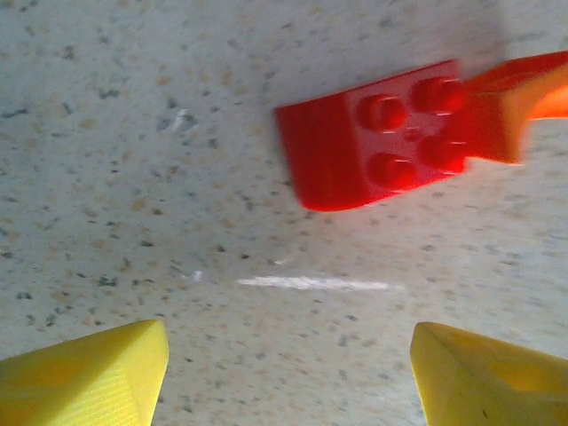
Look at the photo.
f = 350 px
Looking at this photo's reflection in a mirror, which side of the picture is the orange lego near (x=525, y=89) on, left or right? left
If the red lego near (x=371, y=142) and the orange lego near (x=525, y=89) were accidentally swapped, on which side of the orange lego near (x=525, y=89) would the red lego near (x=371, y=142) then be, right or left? right
